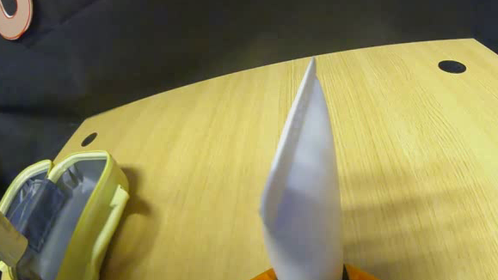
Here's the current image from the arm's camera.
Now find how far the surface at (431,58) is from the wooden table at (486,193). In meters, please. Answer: ~0.358 meters
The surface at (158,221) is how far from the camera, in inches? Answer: Maybe 13.8 inches.
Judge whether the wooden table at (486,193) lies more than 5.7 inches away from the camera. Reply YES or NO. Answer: YES
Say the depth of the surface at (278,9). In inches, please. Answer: Depth: 18.8 inches.
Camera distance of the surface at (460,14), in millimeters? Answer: Around 402 millimeters.
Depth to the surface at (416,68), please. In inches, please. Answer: About 16.7 inches from the camera.
